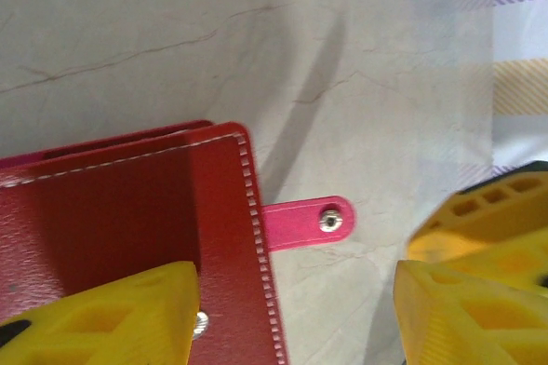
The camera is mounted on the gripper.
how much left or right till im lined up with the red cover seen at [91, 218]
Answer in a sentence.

The left-right offset of the red cover seen at [91, 218] with respect to the end effector is 4.7 cm to the left.

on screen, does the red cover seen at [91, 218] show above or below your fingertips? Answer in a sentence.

The red cover seen at [91, 218] appears above the fingertips in the picture.

